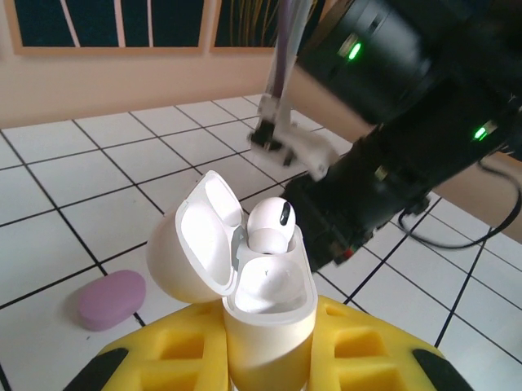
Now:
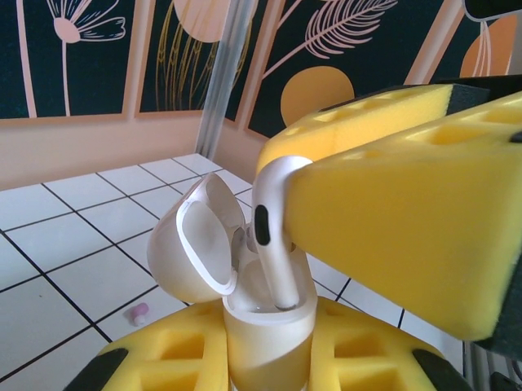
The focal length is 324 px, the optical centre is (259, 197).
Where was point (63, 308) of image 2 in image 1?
[153, 213]
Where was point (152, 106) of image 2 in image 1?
[226, 40]
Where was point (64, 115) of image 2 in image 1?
[147, 45]
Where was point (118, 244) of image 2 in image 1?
[195, 168]
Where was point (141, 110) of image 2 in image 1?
[216, 44]
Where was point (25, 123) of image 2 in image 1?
[115, 52]
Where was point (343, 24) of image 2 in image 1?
out of view
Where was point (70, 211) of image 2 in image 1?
[153, 136]
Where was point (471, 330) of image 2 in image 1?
moved
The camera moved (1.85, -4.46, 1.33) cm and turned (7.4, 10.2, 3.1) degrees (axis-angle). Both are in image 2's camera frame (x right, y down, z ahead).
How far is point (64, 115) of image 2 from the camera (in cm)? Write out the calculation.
In image 1: (147, 45)
Lens distortion: small
Corrected for the turn = (147, 45) rotated by (-7.4, -10.2, -3.1) degrees = (78, 91)
Parallax in y = 91 - 115 = -24 px
Pixels from centre = 91 - 197 = -106 px
Depth = (focal length * move down - pixels from centre * move ahead) / parallax = (324 * (-4.46) - (-106) * 1.33) / (-24) = (-1445.04 - (-140.98)) / (-24) = -1304.06 / (-24) = 54.3 cm
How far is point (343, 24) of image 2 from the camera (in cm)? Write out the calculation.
In image 1: out of view, so can't triangulate
Depth ~ 66.5 cm
